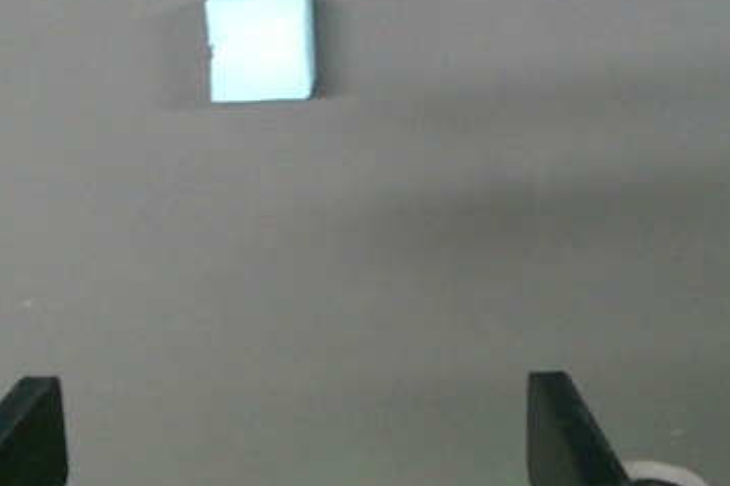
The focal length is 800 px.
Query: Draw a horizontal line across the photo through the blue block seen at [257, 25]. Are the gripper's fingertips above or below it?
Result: Below
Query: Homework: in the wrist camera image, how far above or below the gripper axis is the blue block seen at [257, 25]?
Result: 9.4cm up
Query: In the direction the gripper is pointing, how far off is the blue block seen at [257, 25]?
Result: Approx. 31.4cm
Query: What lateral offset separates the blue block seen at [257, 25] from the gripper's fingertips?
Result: 4.4cm left
